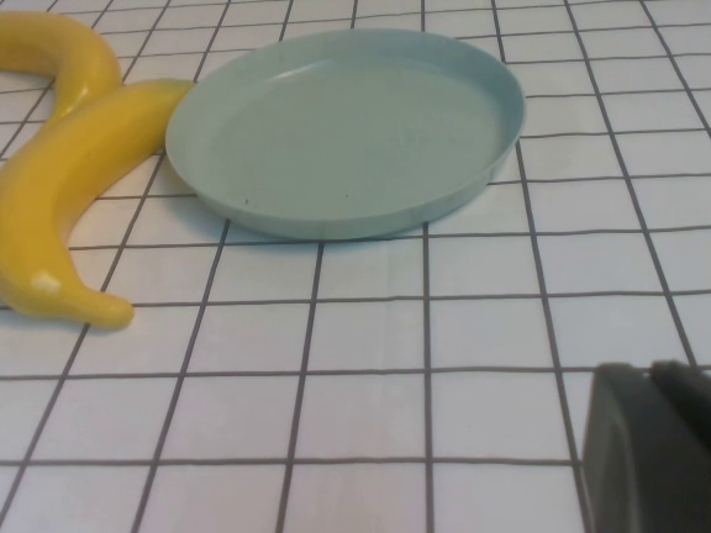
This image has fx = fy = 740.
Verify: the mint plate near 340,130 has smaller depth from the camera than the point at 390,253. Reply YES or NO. NO.
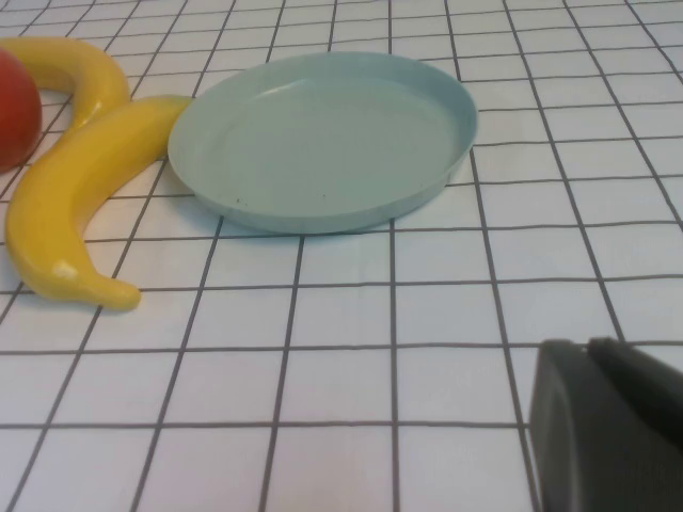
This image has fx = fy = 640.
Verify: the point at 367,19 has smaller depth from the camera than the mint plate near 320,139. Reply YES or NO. NO.
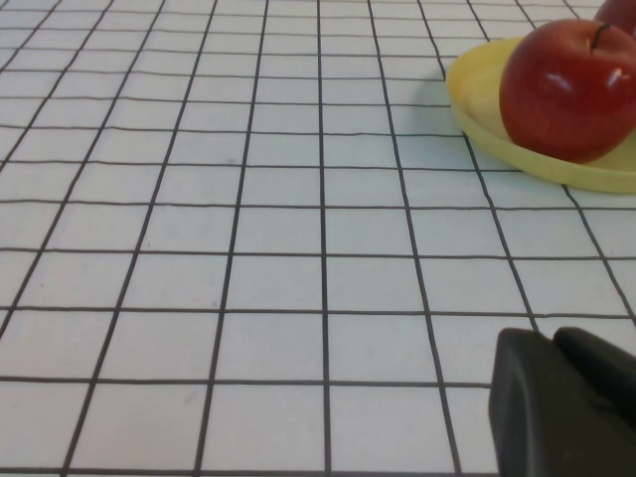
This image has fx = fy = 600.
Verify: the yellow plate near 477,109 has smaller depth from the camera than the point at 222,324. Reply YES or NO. NO.
